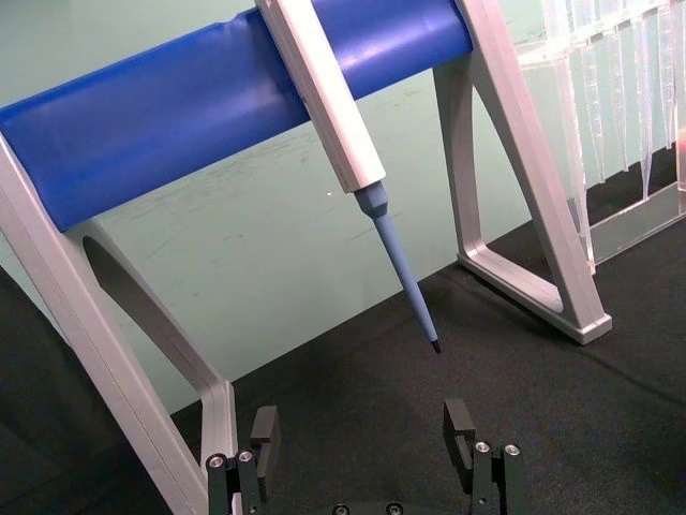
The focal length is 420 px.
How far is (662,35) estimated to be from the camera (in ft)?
1.18

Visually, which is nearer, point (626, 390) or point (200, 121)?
point (200, 121)

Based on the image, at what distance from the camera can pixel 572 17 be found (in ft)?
1.02

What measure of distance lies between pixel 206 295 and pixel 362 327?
1.197 feet

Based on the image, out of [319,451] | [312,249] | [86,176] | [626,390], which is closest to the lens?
[86,176]

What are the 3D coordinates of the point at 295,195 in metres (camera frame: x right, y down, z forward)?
(-0.081, -0.090, 0.691)

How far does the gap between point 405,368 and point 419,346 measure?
0.03 m

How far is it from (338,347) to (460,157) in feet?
0.68

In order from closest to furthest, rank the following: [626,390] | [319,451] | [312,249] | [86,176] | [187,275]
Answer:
[86,176] < [626,390] < [319,451] < [187,275] < [312,249]

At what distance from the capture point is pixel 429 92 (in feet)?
2.37

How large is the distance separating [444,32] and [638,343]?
0.24 m

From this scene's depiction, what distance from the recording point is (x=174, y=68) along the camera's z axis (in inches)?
9.00

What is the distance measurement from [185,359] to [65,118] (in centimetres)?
21.2

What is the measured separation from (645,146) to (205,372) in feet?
1.57

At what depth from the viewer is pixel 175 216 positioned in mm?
637

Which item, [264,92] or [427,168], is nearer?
[264,92]

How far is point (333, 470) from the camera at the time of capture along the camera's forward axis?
0.29 meters

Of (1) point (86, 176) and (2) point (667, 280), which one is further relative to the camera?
(2) point (667, 280)

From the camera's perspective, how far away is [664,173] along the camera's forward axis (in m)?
0.45

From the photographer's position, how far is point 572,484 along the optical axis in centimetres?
22.5

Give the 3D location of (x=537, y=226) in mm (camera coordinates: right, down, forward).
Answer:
(131, -16, 286)

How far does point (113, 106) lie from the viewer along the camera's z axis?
0.743 ft

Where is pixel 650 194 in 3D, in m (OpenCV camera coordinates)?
(0.307, -0.057, 0.420)
